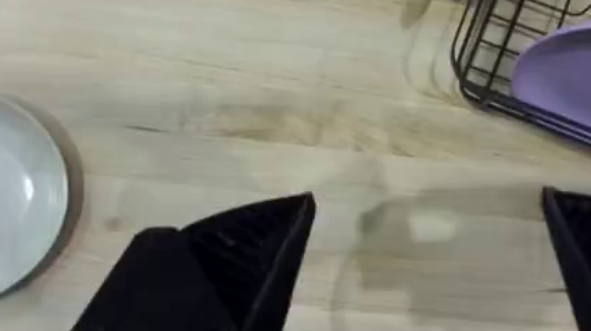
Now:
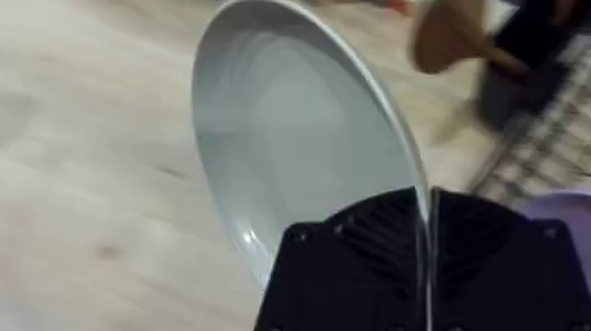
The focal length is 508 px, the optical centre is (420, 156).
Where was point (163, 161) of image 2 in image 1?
[129, 123]
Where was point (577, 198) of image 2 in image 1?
[568, 37]
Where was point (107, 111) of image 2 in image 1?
[50, 88]
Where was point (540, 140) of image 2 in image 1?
out of view
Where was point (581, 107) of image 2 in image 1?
out of view
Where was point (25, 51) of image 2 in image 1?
out of view
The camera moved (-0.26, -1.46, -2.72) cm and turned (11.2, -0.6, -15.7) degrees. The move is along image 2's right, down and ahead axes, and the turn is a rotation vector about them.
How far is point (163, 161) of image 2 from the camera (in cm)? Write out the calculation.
Same point in image 1: (129, 123)
Lens distortion: small
Corrected for the turn = (129, 123) rotated by (-11.2, 0.6, 15.7) degrees = (144, 145)
Shift in x = 144 - 163 = -19 px
Pixels from centre = 144 - 420 = -276 px
Depth = (focal length * move right - pixels from centre * move ahead) / shift = (508 * (-0.26) - (-276) * (-2.72)) / (-19) = (-132.08 - 750.72) / (-19) = -882.8 / (-19) = 46.5 cm
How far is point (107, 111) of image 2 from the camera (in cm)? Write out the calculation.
Same point in image 1: (50, 88)
Lens distortion: small
Corrected for the turn = (50, 88) rotated by (-11.2, 0.6, 15.7) degrees = (85, 93)
Shift in x = 85 - 107 = -22 px
Pixels from centre = 85 - 420 = -335 px
Depth = (focal length * move right - pixels from centre * move ahead) / shift = (508 * (-0.26) - (-335) * (-2.72)) / (-22) = (-132.08 - 911.2) / (-22) = -1043.28 / (-22) = 47.4 cm
